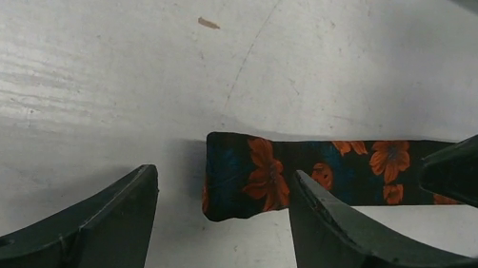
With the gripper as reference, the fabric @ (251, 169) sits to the right.
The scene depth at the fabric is 15 cm.
